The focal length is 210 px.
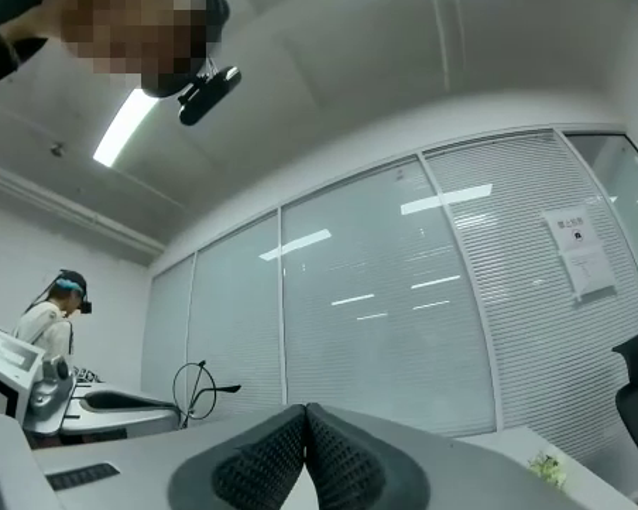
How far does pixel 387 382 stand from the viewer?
0.95 meters

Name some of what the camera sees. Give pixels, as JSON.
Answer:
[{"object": "distant person", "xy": [52, 310]}]

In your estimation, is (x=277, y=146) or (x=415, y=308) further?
(x=277, y=146)

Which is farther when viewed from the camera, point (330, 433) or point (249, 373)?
point (249, 373)

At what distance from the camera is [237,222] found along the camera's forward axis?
2.12m

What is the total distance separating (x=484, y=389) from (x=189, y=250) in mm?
2931

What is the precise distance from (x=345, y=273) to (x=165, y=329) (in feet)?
7.02

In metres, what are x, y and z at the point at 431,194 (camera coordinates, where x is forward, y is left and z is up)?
(1.347, -0.729, 0.415)

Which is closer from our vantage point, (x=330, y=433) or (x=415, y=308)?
(x=330, y=433)

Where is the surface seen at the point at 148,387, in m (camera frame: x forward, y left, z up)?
(1.758, 2.023, -1.480)

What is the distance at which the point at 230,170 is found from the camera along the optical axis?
273.4 cm

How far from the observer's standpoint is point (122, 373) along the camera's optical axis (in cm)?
173.5

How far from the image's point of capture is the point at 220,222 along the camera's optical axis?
89.94 inches

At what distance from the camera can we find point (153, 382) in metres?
1.76

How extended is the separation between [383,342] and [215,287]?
61.65 inches

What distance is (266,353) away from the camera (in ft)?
4.35

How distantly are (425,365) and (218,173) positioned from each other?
10.547ft

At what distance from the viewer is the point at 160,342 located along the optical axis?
6.422 feet
